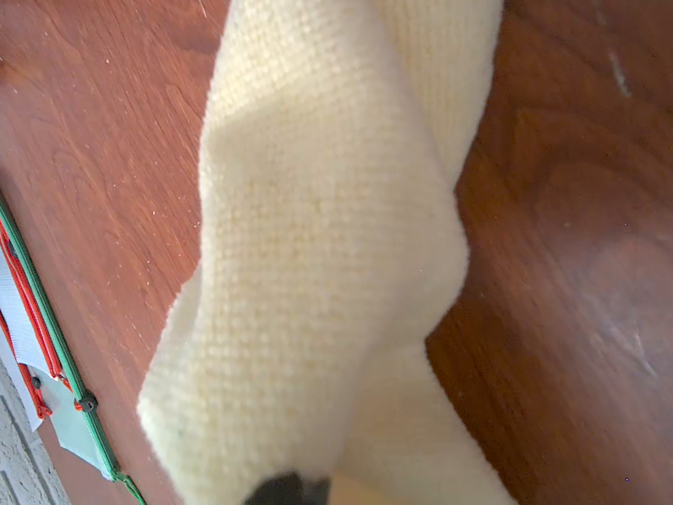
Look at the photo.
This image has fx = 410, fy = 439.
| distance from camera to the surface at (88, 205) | 10.5 inches |
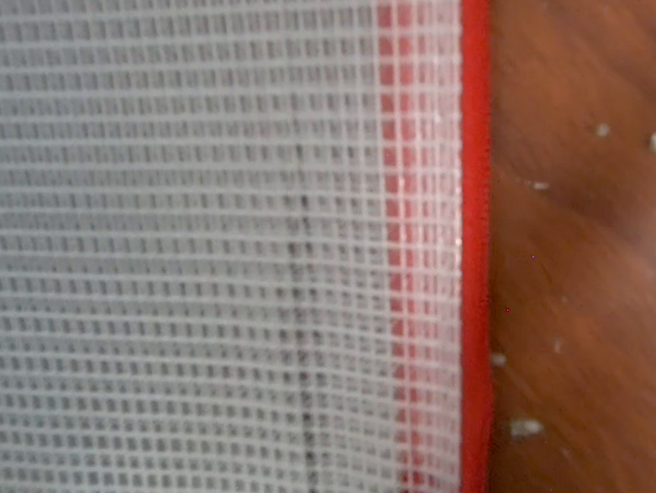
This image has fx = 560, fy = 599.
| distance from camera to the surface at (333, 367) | 3.7 inches |
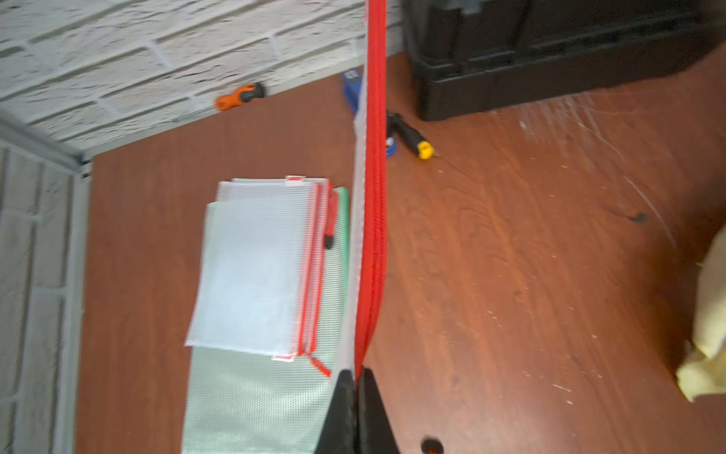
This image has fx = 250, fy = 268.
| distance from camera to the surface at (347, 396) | 3.0 inches |
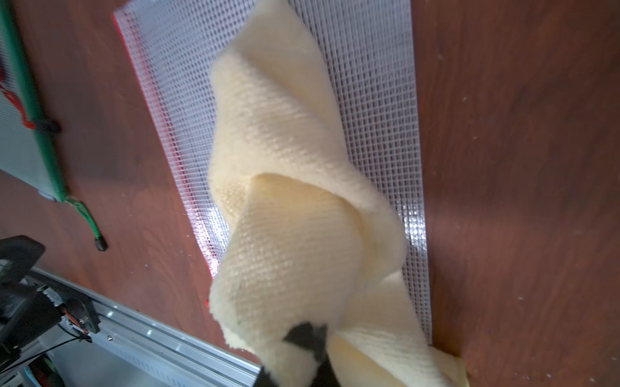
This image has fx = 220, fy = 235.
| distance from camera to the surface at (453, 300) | 5.2 inches |
